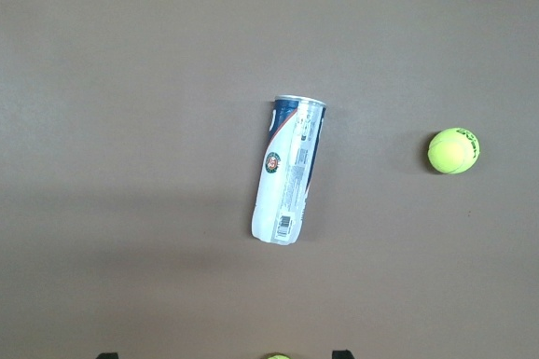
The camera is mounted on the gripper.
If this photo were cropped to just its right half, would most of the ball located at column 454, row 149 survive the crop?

yes

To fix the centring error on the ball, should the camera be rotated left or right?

right

